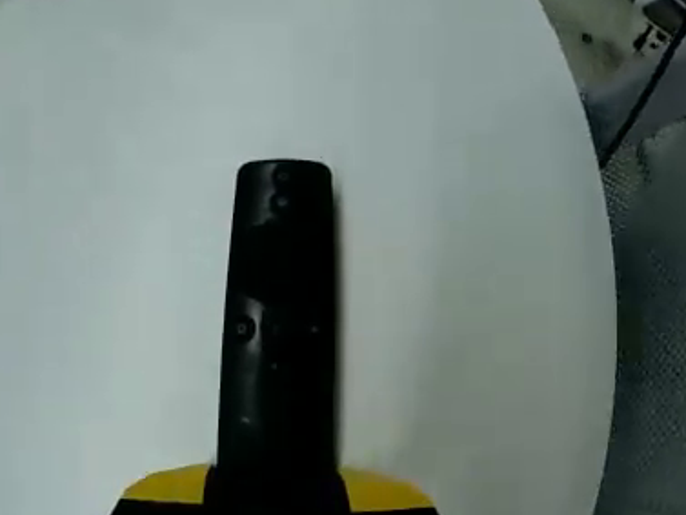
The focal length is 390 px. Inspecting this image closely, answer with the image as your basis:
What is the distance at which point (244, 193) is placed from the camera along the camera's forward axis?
0.434ft

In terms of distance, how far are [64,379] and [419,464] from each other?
0.143 metres

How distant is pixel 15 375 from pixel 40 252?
0.059 metres

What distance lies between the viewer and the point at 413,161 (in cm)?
17.2

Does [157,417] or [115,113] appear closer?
[157,417]

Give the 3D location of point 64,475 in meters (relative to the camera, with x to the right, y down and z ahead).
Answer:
(-0.107, 0.088, 0.104)

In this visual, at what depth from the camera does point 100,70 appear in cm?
17.9

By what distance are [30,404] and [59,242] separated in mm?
75

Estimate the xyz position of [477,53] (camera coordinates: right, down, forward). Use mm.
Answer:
(90, -128, 210)

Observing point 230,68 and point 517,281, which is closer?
point 517,281

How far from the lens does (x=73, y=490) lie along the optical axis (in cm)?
10.3

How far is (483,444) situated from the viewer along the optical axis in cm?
13.0

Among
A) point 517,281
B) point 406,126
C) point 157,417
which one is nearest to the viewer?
point 157,417

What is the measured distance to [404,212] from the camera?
16.1cm

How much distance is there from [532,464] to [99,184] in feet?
0.749

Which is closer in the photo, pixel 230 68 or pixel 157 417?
pixel 157 417

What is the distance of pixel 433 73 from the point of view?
19.7 centimetres

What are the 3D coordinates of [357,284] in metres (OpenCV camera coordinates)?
(0.006, 0.010, 0.147)

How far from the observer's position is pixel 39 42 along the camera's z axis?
0.625ft

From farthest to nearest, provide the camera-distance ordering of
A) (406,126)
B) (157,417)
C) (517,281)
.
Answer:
(406,126), (517,281), (157,417)

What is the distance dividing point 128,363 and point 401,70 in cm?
19.7

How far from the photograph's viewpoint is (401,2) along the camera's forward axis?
0.734 feet

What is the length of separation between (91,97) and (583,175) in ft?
0.920
